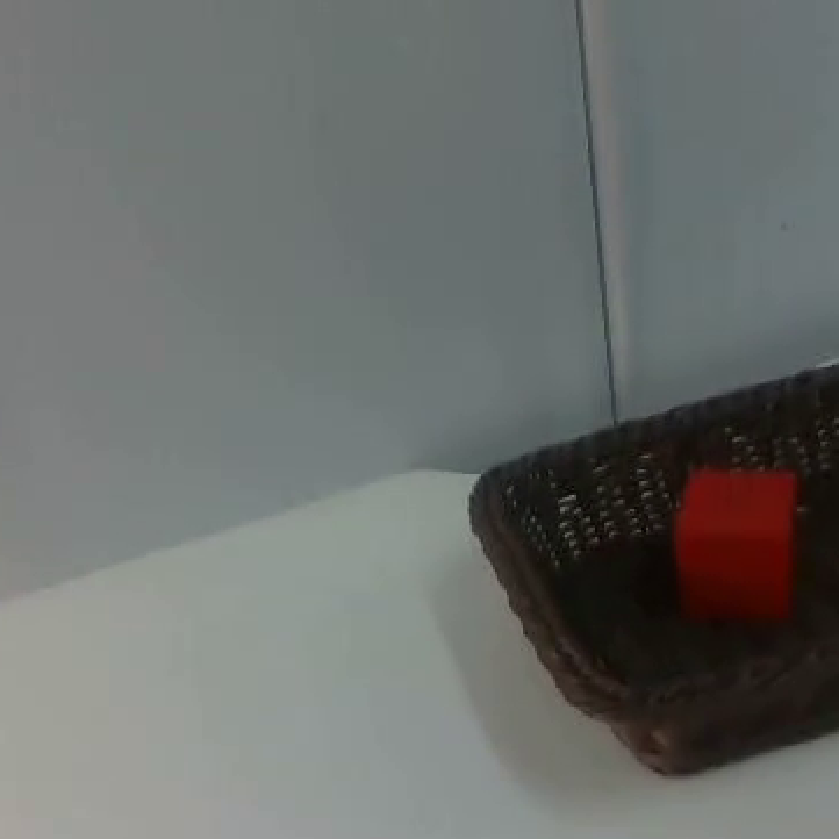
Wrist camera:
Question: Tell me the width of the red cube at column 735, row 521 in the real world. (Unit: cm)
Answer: 5.1cm

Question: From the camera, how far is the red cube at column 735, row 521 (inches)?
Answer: 24.6in

